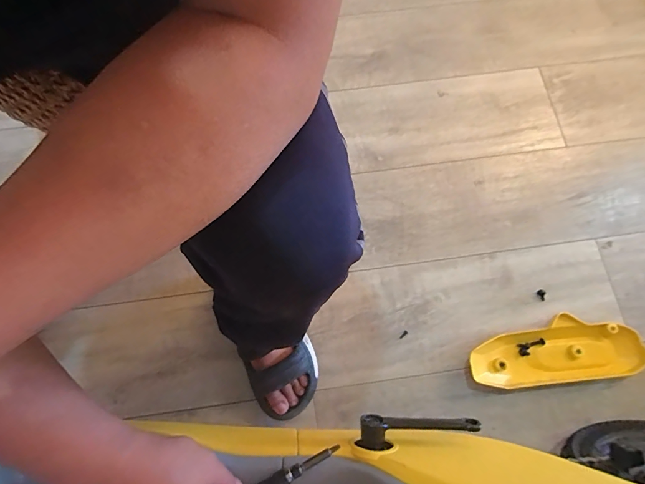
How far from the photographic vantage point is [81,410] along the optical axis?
0.831ft

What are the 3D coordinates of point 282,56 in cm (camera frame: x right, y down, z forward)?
(-1.8, -8.1, 16.0)

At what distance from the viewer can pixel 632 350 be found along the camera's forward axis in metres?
0.65

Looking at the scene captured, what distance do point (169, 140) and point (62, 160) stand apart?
0.04 m

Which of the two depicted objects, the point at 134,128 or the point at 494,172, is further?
the point at 494,172

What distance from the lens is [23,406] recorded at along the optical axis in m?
0.23

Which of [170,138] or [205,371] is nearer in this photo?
[170,138]

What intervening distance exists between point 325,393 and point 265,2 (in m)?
0.61

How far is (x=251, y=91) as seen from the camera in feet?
0.51

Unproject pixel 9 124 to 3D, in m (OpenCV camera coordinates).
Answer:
(-0.668, -0.250, 0.750)

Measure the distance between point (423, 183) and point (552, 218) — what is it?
262mm

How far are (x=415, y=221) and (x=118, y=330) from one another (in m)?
0.59

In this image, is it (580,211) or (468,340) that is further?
(580,211)

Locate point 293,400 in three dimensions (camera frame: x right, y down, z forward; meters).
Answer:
(-0.050, 0.263, 0.604)

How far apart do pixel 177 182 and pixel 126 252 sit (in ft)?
0.13

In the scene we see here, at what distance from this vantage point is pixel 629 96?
81.9 cm

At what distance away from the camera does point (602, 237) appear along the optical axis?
73.9 centimetres

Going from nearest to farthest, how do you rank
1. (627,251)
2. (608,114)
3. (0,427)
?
(0,427), (627,251), (608,114)

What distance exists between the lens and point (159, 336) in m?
0.66

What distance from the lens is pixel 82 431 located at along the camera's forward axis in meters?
0.25

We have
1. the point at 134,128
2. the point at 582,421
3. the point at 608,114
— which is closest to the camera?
the point at 134,128

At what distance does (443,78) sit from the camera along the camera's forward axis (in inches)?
31.88

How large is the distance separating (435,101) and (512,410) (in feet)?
2.04
